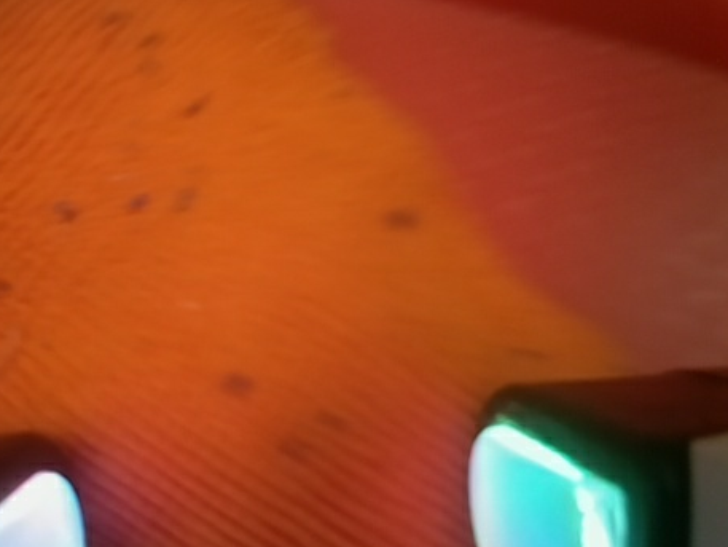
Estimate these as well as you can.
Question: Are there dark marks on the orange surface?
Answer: Yes, several dark spots.

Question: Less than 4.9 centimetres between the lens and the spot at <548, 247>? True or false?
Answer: false

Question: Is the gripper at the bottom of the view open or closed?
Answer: The gripper is open, with a gap between its two tips.

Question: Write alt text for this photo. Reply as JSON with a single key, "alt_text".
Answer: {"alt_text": "Blurry close-up of an orange surface with dark spots beside a red area, with bright, shiny gripper tips at the bottom edge."}

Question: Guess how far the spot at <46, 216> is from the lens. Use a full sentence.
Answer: The distance between the lens and the spot at <46, 216> is 8.9 centimetres.

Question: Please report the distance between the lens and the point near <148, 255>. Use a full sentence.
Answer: The image puts the point near <148, 255> at a depth of 9.2 centimetres.

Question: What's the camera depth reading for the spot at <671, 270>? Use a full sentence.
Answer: From the lens, the spot at <671, 270> is about 10.7 centimetres away.

